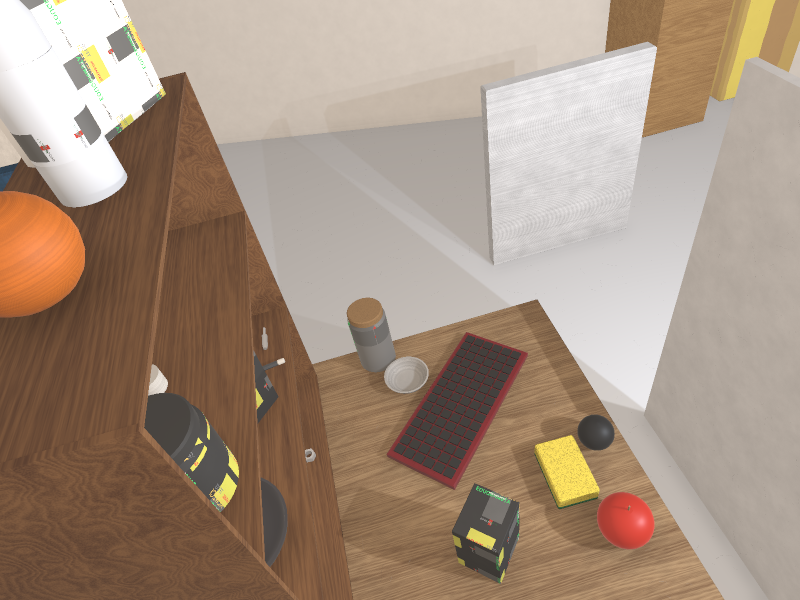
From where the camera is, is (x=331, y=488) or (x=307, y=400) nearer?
(x=331, y=488)

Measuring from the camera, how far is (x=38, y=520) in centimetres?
32.2

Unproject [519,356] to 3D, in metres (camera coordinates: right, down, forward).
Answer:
(0.224, 0.106, 1.027)

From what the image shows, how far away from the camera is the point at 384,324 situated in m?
1.000

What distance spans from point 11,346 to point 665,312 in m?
1.920

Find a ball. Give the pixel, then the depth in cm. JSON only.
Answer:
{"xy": [596, 432], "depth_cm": 85.6}

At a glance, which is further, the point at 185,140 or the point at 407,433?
the point at 407,433

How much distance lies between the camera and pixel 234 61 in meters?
2.932

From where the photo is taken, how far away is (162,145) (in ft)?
1.737

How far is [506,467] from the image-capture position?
2.934ft

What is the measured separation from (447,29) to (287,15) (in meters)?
0.805

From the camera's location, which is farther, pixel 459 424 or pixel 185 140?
pixel 459 424

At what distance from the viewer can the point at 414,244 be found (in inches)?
92.47

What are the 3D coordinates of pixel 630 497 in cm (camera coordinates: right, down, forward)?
(32.3, 27.7, 76.6)

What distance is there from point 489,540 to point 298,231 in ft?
6.672

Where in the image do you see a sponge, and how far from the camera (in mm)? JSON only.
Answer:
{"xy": [566, 472], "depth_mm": 842}

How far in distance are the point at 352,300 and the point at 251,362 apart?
157.9 cm

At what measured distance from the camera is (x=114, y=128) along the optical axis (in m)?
0.558

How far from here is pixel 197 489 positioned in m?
0.346
